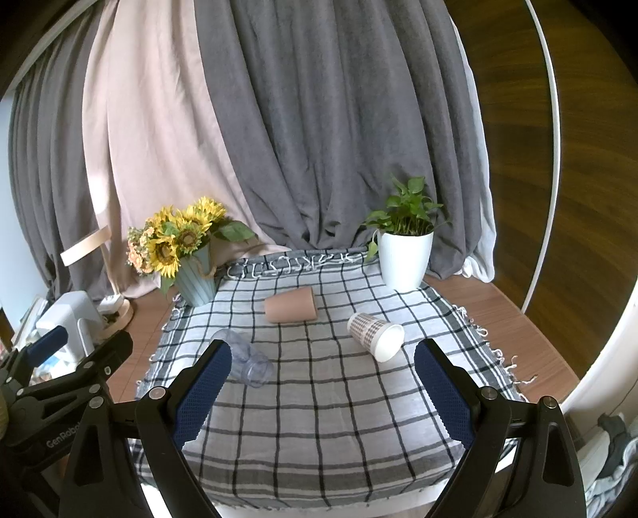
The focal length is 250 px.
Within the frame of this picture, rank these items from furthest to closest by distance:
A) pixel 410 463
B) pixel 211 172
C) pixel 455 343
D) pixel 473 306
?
pixel 211 172 > pixel 473 306 > pixel 455 343 > pixel 410 463

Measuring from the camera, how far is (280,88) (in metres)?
0.47

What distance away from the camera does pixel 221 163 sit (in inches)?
24.39

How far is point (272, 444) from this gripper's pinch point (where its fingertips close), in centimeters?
27.9

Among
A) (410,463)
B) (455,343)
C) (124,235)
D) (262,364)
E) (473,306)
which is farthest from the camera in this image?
(124,235)

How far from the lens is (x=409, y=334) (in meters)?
0.47

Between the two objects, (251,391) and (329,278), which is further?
(329,278)

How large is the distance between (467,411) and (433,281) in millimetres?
631

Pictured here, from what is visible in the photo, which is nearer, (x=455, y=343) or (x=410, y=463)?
(x=410, y=463)

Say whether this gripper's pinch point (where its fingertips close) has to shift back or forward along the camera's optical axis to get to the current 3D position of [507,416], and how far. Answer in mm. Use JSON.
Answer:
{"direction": "back", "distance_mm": 77}

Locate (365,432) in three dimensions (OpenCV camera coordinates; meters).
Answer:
(0.062, 0.232, 0.300)

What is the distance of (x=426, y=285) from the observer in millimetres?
606

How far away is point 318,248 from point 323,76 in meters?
0.50

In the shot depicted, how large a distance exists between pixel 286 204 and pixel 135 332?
0.57 m

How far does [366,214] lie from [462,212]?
11.16 inches

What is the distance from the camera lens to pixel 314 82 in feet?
1.59

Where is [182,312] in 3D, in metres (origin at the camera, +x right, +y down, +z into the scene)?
(-0.387, 0.106, 0.594)

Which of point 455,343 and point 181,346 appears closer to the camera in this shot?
point 455,343

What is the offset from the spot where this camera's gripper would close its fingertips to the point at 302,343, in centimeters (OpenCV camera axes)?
(-4.3, 10.3, 35.0)

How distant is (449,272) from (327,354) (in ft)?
1.39

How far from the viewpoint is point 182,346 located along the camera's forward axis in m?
0.48

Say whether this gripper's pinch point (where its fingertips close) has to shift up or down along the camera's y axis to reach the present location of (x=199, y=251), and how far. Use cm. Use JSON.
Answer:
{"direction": "up", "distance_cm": 9.3}

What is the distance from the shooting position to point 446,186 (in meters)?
0.53

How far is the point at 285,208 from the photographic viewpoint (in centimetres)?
65.4

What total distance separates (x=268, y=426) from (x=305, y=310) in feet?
0.83

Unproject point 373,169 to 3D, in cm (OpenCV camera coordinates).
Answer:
(14.3, -29.5, 63.5)

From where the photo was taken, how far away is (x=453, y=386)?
0.236 feet
